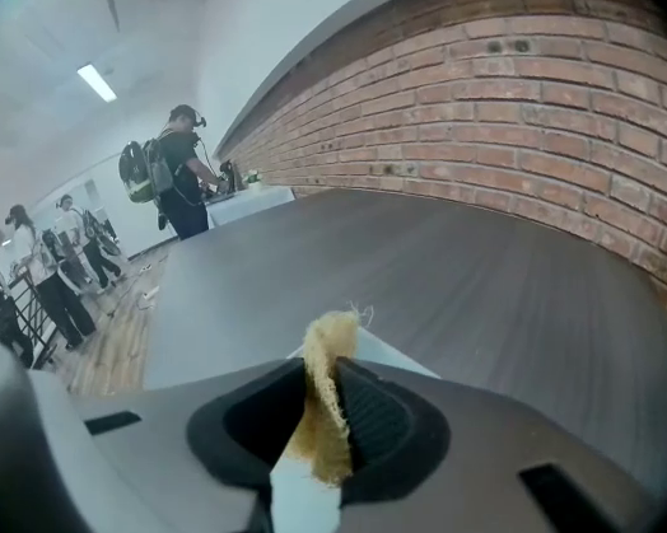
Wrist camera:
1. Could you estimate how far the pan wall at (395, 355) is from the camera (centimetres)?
Around 14.0 cm.
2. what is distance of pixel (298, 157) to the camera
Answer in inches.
Around 42.7 in.
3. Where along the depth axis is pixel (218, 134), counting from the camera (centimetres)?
Around 188.8 cm.
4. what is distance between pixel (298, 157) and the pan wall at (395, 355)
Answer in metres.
Around 1.236 m.
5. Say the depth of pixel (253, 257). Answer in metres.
Around 0.386 m.
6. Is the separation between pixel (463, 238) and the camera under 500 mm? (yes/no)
Yes.
